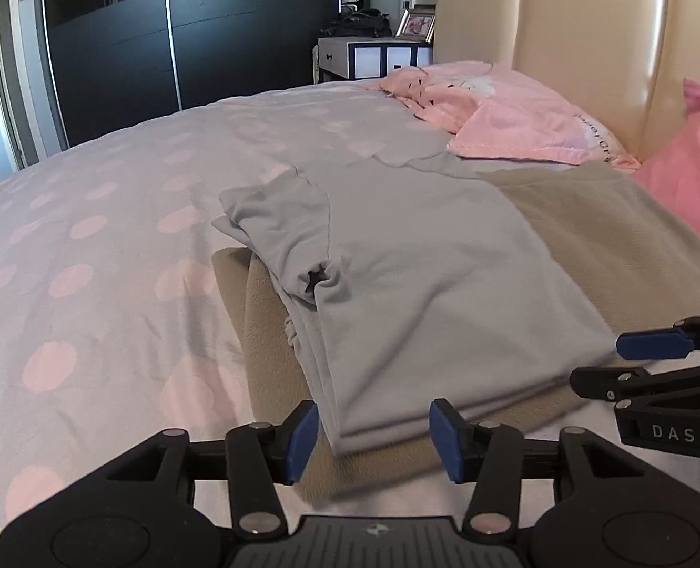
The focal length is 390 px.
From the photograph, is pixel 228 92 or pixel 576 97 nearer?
pixel 576 97

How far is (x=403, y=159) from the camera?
62.0cm

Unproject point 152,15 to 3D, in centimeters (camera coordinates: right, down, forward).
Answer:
(-102.3, -137.9, 145.1)

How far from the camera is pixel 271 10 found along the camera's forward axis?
64.66 inches

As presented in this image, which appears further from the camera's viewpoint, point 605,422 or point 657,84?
point 657,84

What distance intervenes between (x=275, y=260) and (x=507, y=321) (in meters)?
0.154

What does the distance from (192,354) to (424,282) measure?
7.68 inches

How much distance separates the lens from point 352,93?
3.371ft

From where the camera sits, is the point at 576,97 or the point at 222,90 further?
the point at 222,90

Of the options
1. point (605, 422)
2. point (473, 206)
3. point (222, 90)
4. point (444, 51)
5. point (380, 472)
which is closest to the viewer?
point (380, 472)

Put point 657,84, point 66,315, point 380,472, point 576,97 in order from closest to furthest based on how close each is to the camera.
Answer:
point 380,472 → point 66,315 → point 657,84 → point 576,97

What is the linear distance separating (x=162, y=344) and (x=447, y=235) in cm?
25.0

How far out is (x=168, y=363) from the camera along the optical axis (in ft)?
0.962

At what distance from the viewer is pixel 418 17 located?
50.95 inches

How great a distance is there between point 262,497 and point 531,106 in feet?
2.873

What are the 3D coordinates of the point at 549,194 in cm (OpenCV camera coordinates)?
(20.9, -9.8, 36.9)

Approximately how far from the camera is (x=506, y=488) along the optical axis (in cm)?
6.4

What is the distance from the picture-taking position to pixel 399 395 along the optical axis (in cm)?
20.3

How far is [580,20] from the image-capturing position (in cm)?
65.1

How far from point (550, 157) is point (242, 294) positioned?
598 millimetres

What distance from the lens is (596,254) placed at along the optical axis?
301 mm

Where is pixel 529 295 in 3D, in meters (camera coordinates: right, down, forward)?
(0.125, 0.006, 0.253)

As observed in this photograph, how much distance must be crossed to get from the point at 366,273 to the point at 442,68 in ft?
3.161
